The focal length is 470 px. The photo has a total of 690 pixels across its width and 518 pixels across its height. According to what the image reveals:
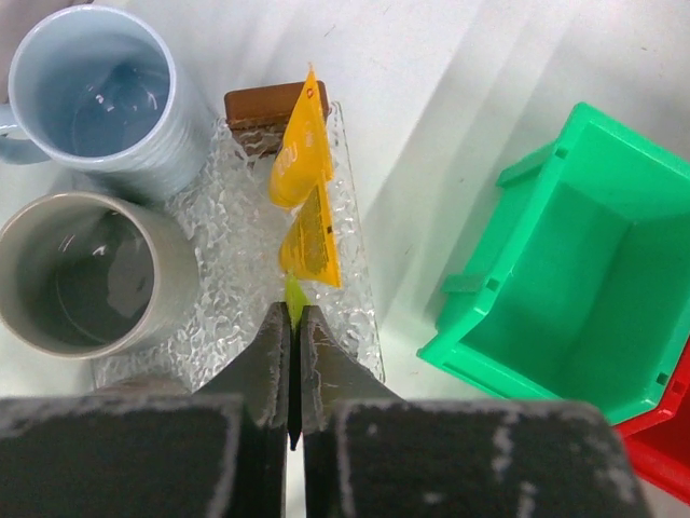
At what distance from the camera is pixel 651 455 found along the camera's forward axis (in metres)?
0.31

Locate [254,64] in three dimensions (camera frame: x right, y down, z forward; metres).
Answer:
(-0.068, -0.146, 0.343)

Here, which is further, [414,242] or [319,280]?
[414,242]

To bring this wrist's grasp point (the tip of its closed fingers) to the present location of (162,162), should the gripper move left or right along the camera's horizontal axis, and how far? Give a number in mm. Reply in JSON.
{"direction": "left", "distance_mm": 94}

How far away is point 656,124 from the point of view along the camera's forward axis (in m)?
0.38

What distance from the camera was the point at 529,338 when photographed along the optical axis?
0.35 meters

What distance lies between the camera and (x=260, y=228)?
0.33m

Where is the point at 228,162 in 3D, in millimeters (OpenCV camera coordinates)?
(-86, -71, 333)

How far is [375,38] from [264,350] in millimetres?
320

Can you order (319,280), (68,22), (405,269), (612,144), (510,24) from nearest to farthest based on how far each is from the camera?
(319,280)
(68,22)
(612,144)
(405,269)
(510,24)

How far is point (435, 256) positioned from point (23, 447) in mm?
332

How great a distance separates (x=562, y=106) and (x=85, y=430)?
41.1 cm

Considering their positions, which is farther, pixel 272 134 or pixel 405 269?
pixel 405 269

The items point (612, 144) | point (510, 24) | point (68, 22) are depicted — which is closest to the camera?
point (68, 22)

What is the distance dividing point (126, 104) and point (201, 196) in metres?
0.08

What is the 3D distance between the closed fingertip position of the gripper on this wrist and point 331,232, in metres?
0.04

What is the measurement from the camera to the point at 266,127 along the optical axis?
27.0cm

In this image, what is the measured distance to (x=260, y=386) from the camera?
0.08 metres

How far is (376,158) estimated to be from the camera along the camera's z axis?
0.35 meters

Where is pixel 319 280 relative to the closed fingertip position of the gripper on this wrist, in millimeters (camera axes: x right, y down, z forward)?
(3, -10, 49)

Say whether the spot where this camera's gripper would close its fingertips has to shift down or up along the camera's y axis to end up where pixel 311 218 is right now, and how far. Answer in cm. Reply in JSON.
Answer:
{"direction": "up", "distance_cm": 3.6}

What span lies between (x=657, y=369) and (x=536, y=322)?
0.09 m

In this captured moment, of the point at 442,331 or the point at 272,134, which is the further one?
the point at 442,331

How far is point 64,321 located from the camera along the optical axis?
28.9 centimetres

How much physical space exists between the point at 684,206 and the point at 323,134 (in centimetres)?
26.5

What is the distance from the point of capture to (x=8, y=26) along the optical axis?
12.86 inches

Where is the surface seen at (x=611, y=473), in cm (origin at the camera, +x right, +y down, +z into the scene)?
(1.8, 1.5, 3.3)
